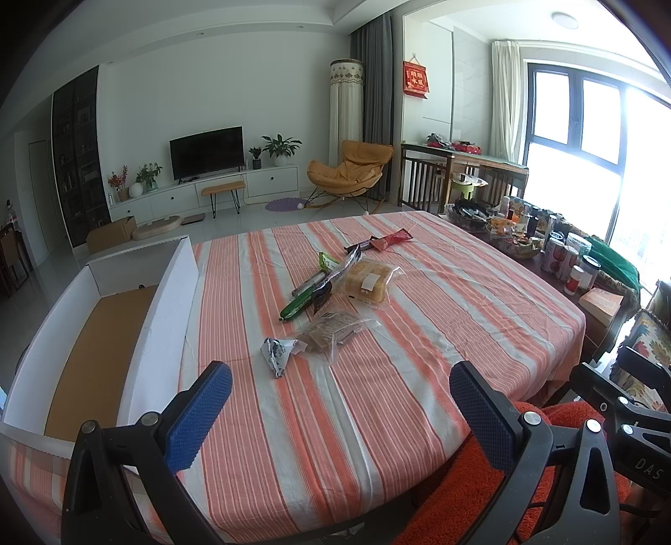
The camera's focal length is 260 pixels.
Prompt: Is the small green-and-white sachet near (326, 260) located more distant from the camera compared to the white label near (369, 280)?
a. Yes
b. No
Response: a. Yes

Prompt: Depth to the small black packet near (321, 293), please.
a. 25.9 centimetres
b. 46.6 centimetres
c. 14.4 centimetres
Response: b. 46.6 centimetres

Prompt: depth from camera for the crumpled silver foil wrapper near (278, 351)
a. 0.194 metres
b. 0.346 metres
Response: b. 0.346 metres

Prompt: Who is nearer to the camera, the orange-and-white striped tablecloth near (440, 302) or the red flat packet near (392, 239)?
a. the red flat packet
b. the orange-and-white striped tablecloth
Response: b. the orange-and-white striped tablecloth

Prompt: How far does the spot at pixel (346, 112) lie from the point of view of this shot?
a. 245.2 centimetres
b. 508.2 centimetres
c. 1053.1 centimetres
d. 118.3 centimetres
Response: a. 245.2 centimetres

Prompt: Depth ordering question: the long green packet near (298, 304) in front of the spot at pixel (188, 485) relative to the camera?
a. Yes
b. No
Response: b. No

